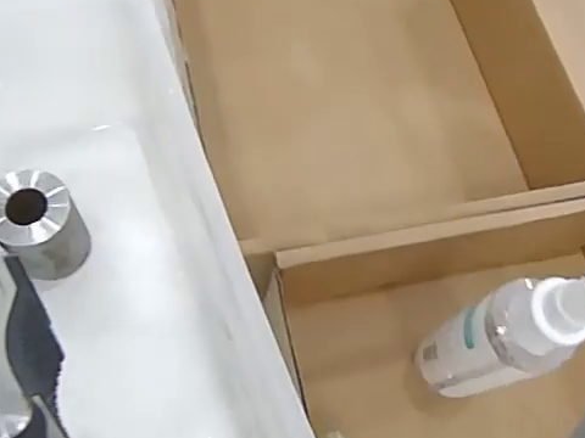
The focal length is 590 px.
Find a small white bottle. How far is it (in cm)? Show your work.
Pixel: (523, 329)
Opposite edges: (496, 290), (547, 370)
Size in the image = √((547 − 496)² + (370 − 290)²) = 95 px
True size ≈ 3.7 cm
Distance from the camera = focal length × true size / size in the image = 590 × 3.7 / 95 = 23.0 cm
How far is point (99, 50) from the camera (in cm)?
28.6
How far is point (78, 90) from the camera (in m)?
0.308
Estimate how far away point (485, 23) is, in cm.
39.2
